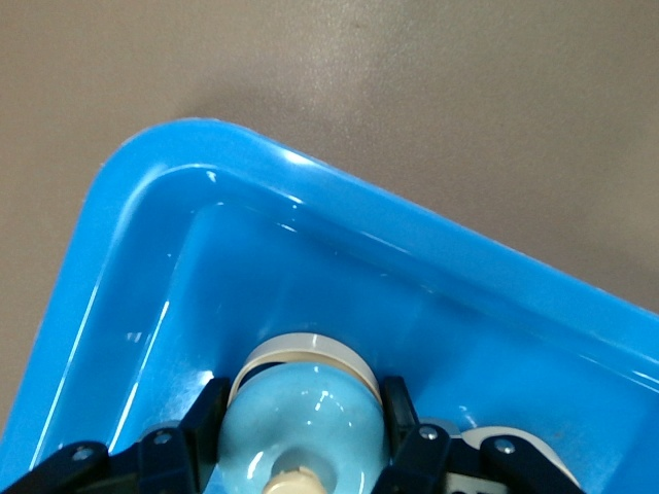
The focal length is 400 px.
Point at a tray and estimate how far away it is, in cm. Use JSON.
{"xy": [218, 242], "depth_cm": 14.6}
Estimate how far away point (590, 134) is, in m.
0.144
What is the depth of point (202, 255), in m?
0.147
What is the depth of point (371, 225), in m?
0.118
